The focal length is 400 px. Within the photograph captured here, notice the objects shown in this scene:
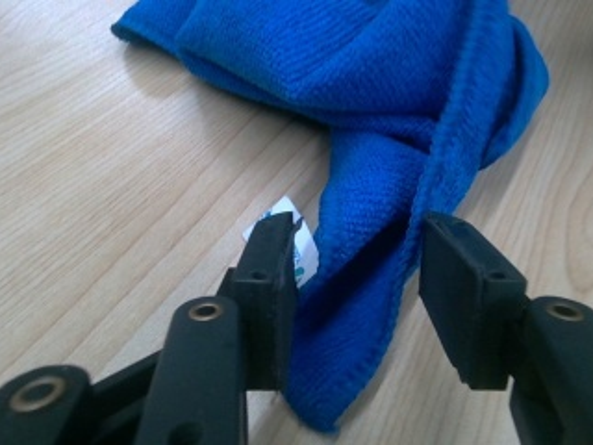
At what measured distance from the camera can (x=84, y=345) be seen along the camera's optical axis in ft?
0.388

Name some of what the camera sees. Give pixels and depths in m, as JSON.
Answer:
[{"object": "small white label", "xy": [306, 256], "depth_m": 0.099}, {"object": "blue cloth", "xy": [388, 167], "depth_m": 0.108}]

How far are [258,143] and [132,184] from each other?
48 mm

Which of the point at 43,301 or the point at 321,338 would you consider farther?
the point at 43,301

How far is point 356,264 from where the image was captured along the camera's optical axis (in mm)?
100

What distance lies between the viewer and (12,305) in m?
0.125

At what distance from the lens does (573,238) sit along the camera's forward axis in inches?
5.31

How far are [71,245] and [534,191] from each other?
0.164m

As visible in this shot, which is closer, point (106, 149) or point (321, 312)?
point (321, 312)

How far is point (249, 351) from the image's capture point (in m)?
0.073

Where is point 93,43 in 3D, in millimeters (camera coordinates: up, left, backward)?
(82, 92, -188)

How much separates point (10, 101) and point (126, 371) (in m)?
0.155

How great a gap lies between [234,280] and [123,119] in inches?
4.71

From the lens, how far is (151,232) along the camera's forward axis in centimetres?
13.7

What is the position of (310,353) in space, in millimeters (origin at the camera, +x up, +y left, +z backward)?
(-31, -3, -94)

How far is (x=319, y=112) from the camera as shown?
13.5 centimetres

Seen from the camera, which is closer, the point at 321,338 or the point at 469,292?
the point at 469,292

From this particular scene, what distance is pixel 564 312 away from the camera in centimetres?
6.5
